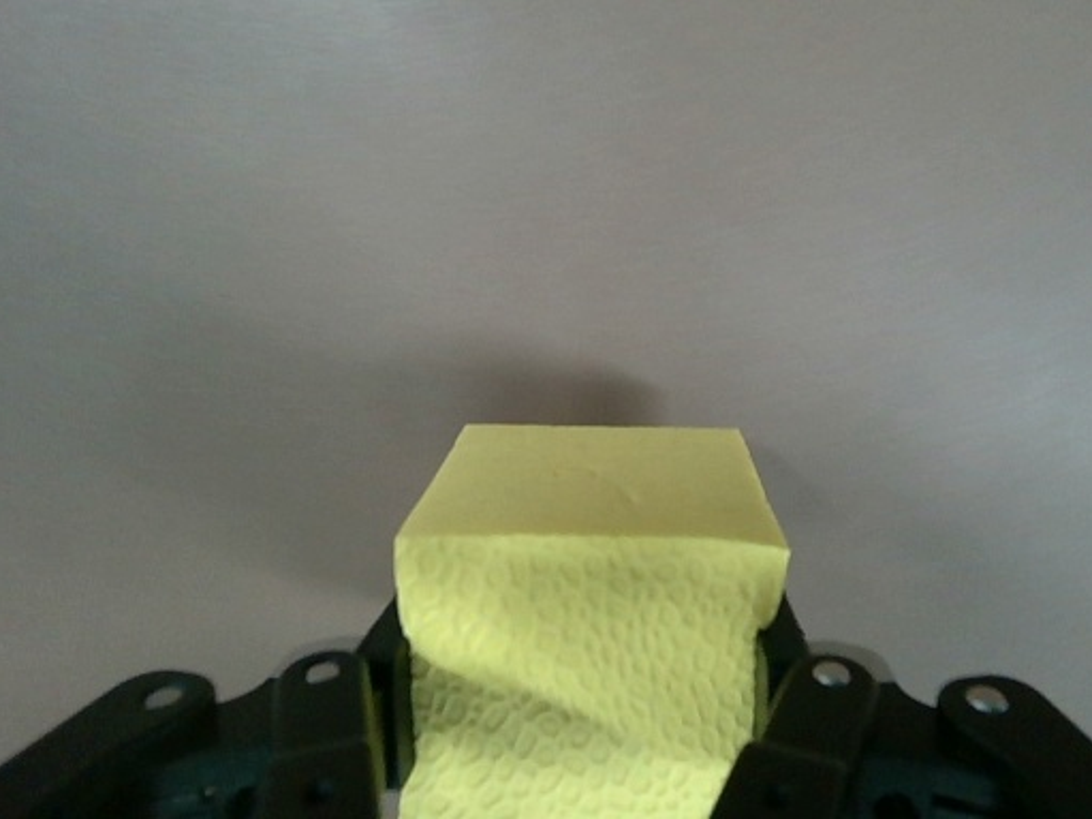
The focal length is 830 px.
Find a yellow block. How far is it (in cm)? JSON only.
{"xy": [590, 574], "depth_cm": 13.1}
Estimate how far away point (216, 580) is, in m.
0.208
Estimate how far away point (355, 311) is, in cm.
20.3
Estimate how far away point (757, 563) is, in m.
0.130
